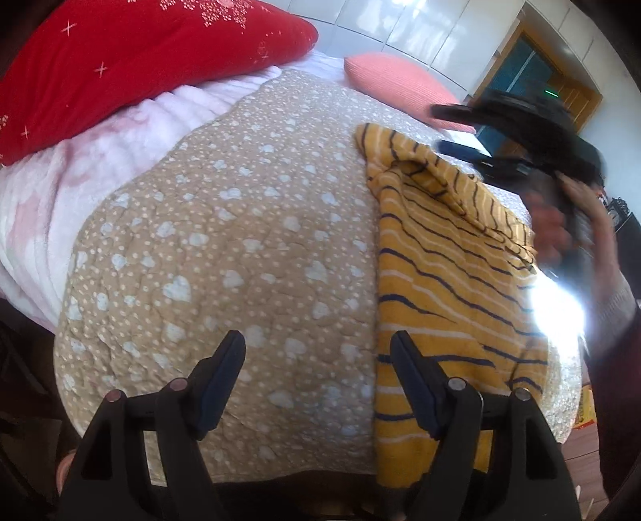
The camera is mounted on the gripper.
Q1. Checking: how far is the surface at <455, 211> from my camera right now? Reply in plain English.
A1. About 29.0 cm from the camera.

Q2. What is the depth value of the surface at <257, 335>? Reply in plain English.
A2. Somewhere near 14.1 cm.

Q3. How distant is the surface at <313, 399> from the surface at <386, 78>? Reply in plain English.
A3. Looks like 68.3 cm.

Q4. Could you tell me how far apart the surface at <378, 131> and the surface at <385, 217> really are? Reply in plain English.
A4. Estimated: 17.4 cm.

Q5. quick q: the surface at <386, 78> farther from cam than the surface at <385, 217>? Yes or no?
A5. yes

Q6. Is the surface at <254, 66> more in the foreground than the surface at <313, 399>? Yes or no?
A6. no

